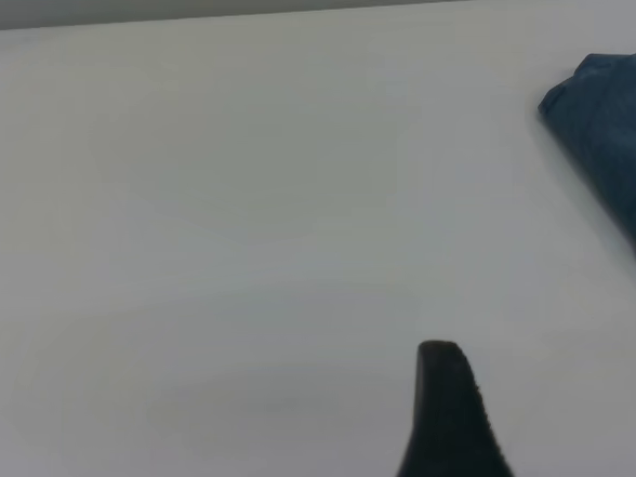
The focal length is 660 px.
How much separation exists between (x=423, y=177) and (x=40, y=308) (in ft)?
1.067

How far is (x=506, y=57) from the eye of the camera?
26.55 inches

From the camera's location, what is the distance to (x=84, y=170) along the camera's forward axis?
586mm

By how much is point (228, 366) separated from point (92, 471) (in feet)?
0.354

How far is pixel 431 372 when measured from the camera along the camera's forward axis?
11.5cm

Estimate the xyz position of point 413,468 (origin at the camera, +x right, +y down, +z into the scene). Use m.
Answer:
(0.012, 0.029, 0.085)

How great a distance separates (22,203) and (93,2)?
0.292m

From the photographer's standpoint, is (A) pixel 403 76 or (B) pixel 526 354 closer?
(B) pixel 526 354

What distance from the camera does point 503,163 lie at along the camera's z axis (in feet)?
1.919

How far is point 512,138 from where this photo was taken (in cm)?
60.4

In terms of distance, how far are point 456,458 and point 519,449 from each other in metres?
0.381

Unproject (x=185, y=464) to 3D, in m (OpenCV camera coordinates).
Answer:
(-0.085, 0.146, 0.429)

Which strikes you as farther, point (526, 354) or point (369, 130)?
point (369, 130)

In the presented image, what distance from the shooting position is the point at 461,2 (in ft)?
2.424

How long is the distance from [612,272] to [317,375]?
9.63 inches

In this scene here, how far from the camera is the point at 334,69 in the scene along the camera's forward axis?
0.669 metres

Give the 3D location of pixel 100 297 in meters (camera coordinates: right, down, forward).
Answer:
(-0.165, 0.045, 0.505)

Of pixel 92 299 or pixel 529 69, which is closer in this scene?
pixel 92 299

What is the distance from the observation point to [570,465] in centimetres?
42.8

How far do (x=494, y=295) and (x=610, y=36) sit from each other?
1.196 ft

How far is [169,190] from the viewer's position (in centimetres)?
57.0
